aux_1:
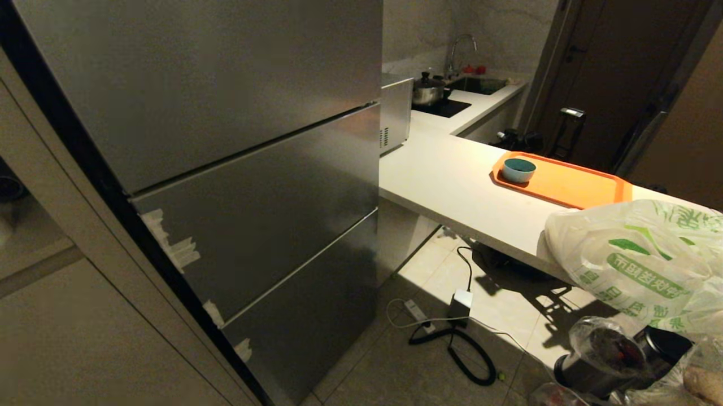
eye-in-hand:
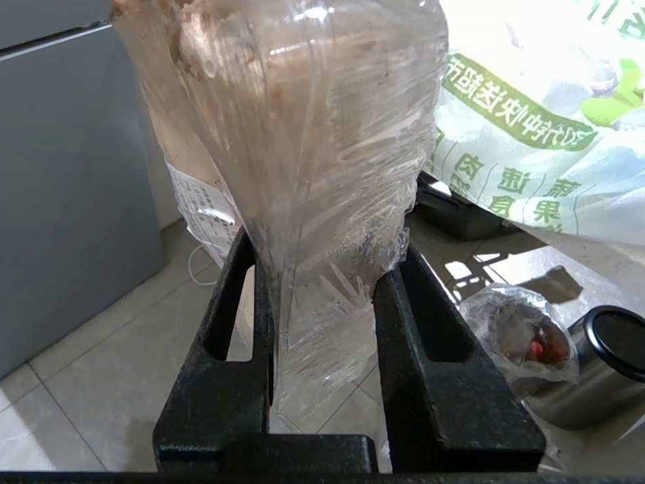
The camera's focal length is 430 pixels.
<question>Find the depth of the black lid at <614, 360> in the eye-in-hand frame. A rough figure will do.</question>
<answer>42 inches.</answer>
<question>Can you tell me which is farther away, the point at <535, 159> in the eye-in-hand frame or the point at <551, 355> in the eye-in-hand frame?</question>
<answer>The point at <551, 355> in the eye-in-hand frame.</answer>
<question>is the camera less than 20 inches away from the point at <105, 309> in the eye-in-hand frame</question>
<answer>No.</answer>
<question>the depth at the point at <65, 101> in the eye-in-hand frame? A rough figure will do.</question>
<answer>30 inches.</answer>
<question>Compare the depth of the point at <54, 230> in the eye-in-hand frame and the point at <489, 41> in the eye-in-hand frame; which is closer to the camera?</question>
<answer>The point at <489, 41> in the eye-in-hand frame.</answer>
